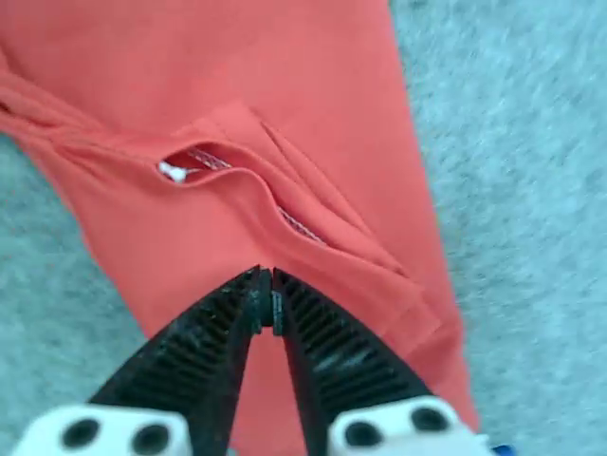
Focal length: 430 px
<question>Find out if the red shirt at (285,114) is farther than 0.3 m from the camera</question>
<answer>no</answer>
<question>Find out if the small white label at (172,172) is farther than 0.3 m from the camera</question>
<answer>no</answer>
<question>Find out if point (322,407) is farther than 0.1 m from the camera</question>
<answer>no</answer>
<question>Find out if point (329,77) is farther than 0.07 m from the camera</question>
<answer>yes</answer>
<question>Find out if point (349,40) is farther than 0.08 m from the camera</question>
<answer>yes</answer>
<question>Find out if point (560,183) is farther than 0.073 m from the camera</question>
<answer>yes</answer>
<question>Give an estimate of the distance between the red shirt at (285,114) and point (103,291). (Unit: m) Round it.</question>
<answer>0.10</answer>
